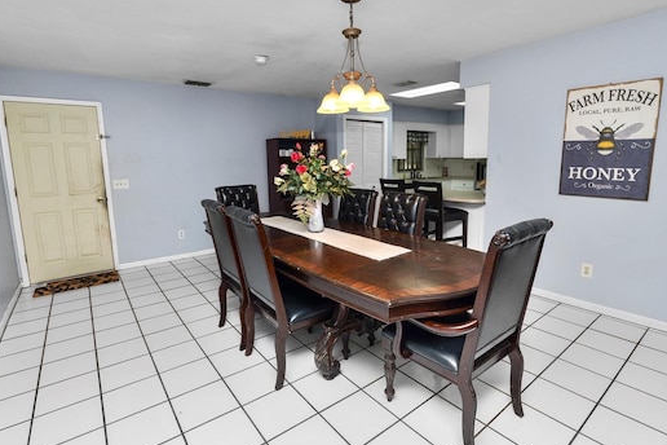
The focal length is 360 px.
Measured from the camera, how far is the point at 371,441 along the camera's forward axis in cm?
170

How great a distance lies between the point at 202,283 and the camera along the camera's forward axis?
3.81m

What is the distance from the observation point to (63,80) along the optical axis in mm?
3746

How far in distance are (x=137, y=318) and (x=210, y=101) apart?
2886mm

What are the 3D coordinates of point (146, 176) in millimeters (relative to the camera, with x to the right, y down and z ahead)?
(-2257, -561, 4342)

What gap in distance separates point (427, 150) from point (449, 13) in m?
4.68

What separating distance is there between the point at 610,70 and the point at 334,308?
2656 mm

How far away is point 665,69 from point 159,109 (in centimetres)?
478

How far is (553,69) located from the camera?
2.87 m

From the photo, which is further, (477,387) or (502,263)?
(477,387)

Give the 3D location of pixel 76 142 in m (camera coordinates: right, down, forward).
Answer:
(-2.79, -0.87, 3.90)

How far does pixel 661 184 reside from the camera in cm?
246

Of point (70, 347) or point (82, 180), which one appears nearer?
point (70, 347)

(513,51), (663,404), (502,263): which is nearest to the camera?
(502,263)

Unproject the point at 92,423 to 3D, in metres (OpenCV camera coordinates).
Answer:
(-1.22, 1.02, 1.87)

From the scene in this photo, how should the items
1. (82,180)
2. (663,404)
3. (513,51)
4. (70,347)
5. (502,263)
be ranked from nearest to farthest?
(502,263) < (663,404) < (70,347) < (513,51) < (82,180)

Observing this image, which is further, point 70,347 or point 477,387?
point 70,347

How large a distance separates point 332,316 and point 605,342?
1.93 meters

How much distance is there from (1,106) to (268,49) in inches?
108

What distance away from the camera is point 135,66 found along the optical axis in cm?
352

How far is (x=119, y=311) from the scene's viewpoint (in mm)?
3183

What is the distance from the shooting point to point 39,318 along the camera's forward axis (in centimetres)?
307

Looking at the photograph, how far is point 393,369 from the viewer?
6.35 feet
